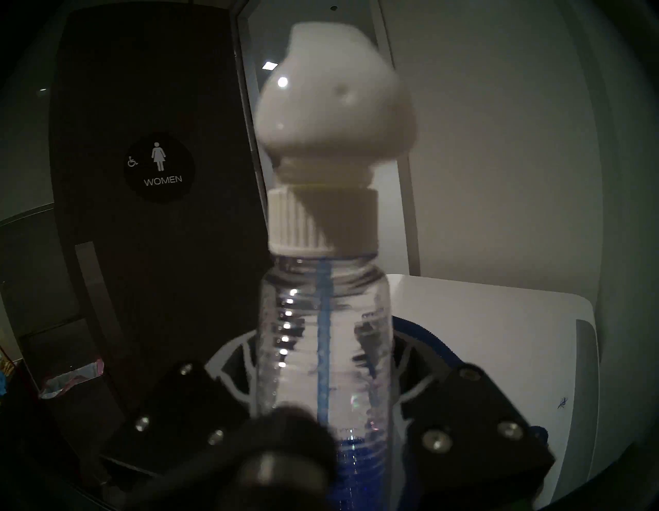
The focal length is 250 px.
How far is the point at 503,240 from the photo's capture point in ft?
1.699

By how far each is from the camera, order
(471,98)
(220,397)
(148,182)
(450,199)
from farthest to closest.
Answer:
(148,182), (450,199), (471,98), (220,397)

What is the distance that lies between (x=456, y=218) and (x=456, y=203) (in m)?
0.037

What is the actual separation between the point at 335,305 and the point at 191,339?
127.5 cm

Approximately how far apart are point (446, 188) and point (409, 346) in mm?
598

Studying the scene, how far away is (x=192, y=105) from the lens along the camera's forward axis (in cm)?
103.4

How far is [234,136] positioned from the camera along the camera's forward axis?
1.178 m

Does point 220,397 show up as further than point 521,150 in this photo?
No

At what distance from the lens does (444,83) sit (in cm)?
51.8

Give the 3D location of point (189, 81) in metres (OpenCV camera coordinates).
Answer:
(-0.645, -0.812, 1.013)

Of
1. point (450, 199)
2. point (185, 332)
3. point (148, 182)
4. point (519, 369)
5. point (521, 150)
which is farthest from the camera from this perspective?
point (185, 332)

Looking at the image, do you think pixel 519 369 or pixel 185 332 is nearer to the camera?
pixel 519 369

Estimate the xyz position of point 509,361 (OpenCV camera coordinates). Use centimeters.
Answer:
(24.4, 14.1, 30.4)

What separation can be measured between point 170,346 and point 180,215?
597 mm

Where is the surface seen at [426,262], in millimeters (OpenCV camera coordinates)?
(279, 15, 699)

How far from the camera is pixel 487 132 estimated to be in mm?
482

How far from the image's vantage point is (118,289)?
3.000 ft

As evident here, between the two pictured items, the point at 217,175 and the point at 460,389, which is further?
the point at 217,175

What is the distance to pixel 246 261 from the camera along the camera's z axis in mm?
1253

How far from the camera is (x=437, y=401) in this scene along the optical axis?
6.5cm

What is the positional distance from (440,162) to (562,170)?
0.880 feet

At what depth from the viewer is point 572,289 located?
418 mm

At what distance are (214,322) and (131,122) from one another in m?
0.964
